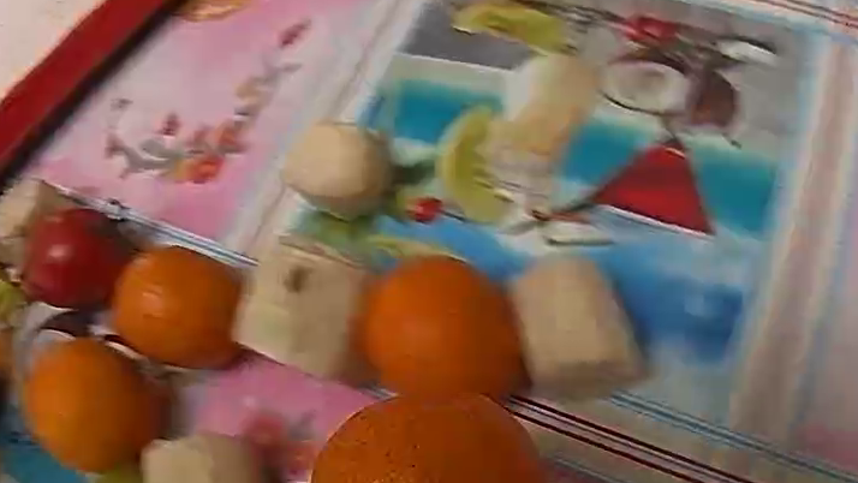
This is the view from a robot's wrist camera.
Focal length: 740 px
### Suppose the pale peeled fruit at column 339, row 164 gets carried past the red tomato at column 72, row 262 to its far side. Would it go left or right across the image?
left

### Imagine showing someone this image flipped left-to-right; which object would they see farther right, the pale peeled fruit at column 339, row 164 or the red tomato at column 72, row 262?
the red tomato

